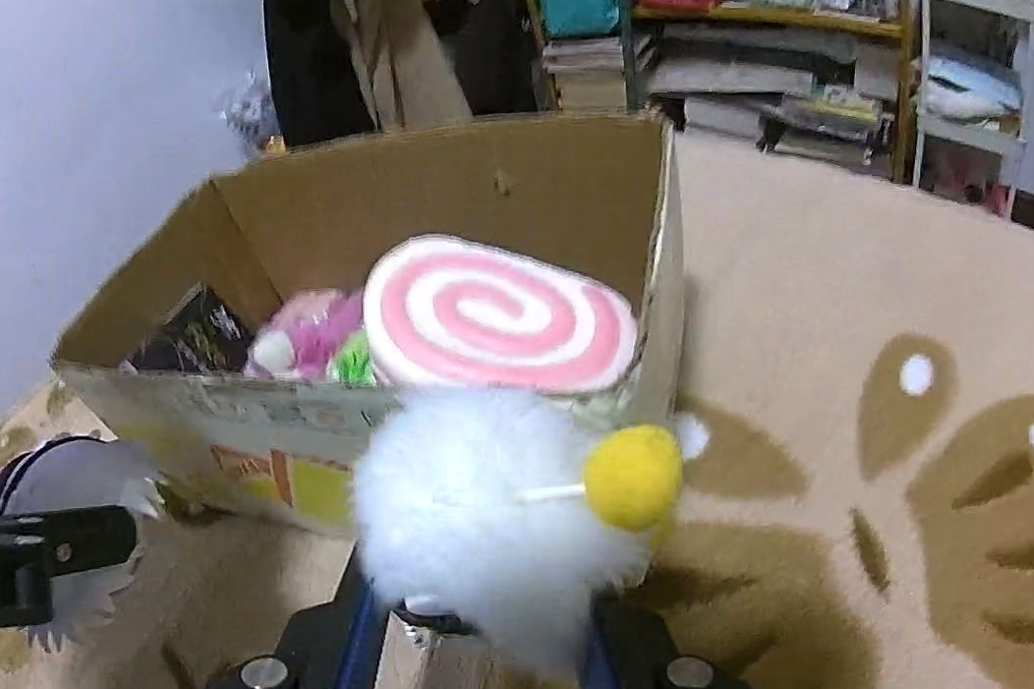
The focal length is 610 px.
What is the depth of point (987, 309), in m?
0.247
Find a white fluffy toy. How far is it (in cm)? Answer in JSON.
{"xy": [491, 512], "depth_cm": 9.3}
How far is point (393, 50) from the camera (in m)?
1.039
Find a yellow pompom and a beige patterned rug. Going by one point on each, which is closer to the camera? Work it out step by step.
Yellow pompom: pixel (634, 467), depth ≈ 8.4 cm
Beige patterned rug: pixel (978, 489), depth ≈ 18.5 cm
Comparison: 8.4 < 18.5
Answer: yellow pompom
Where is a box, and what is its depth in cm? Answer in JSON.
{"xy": [579, 193], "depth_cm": 24.7}
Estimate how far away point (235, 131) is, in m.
1.182
